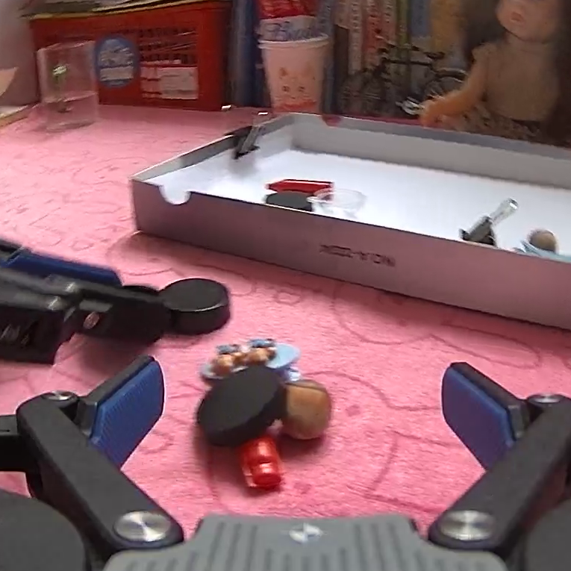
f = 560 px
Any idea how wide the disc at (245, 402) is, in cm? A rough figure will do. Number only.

3

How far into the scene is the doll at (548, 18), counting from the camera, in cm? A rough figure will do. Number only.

46

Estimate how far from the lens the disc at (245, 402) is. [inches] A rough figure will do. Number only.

7

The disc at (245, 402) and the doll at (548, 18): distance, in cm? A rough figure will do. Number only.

45

